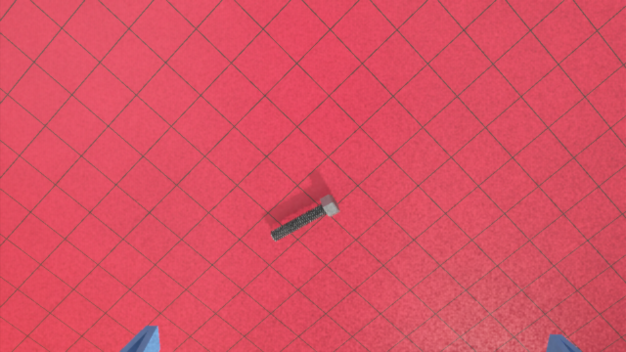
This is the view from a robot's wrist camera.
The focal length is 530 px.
Depth reading at the bolt at x=307, y=217 in cm?
25.4

is the spot at pixel x=282, y=128 closer than 40 cm to the camera
Answer yes or no.
yes

Check whether the spot at pixel x=460, y=318 lies at a greater depth than the spot at pixel x=470, y=119. Answer yes or no.
yes

Give me the range from the camera to the spot at pixel x=393, y=185. In cm, please.
25.6

Please report the distance between the lens and the spot at pixel x=68, y=165. In cm, please.
25.2

